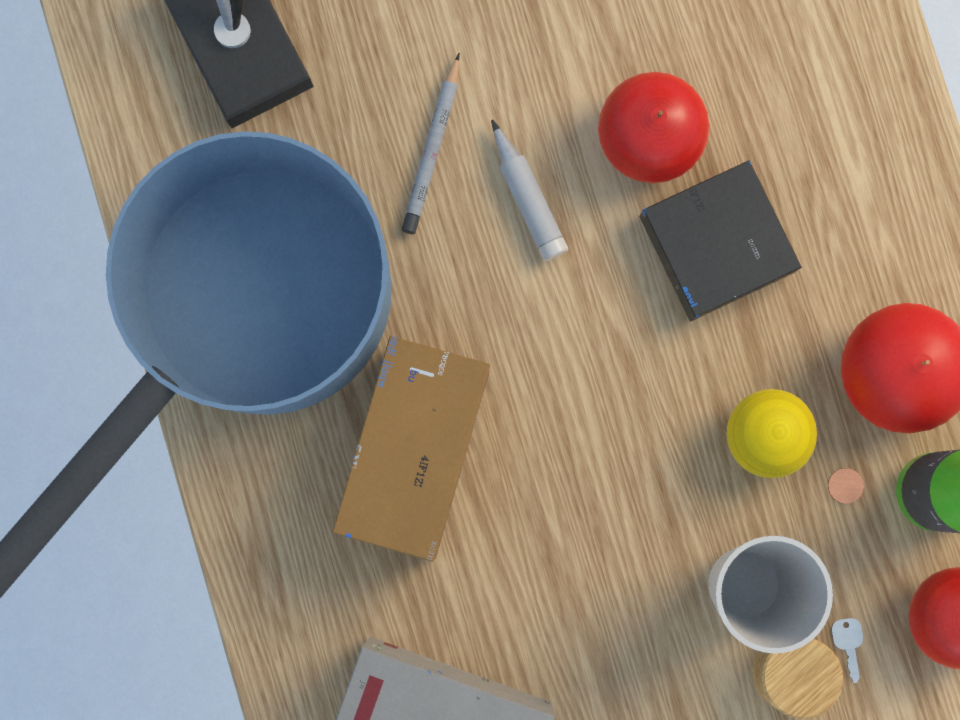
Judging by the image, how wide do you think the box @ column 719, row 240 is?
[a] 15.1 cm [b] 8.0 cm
[b]
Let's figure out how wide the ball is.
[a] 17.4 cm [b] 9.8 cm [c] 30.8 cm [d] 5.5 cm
[d]
